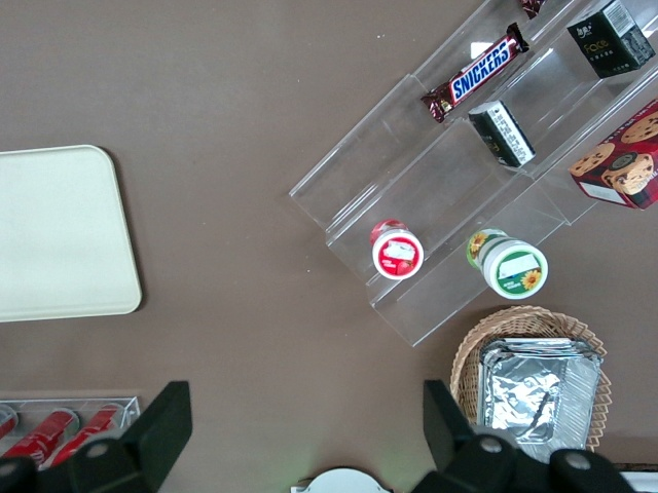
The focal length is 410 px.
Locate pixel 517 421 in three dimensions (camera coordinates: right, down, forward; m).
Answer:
(0.272, 0.266, 0.612)

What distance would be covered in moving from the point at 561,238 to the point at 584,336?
143 mm

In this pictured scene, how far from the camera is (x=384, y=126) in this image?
562 millimetres

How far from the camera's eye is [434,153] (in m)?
0.572

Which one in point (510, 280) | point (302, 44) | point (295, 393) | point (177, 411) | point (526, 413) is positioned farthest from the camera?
point (295, 393)

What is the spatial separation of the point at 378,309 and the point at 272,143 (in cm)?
29.1

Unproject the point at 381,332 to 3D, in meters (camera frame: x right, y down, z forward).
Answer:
(0.074, 0.141, 0.647)

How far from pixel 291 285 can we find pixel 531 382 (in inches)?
15.08

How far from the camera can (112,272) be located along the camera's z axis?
628 millimetres

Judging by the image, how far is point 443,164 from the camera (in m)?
0.580

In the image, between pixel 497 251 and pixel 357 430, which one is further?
pixel 357 430

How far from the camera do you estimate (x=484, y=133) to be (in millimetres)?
450

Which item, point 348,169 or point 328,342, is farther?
point 328,342

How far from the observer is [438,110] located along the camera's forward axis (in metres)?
0.492

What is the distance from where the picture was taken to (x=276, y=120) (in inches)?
22.22

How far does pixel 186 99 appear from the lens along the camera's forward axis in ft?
1.839

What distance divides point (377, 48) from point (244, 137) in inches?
8.46

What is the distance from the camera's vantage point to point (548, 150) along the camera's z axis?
0.562 m

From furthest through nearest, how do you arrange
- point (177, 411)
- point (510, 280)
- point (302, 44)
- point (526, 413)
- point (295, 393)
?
point (295, 393) → point (526, 413) → point (302, 44) → point (510, 280) → point (177, 411)

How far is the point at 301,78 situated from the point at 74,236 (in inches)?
16.17

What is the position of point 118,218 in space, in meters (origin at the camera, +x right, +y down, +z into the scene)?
(-0.320, -0.037, 0.605)

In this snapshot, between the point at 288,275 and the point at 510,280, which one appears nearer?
the point at 510,280

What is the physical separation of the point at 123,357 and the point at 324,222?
1.323ft
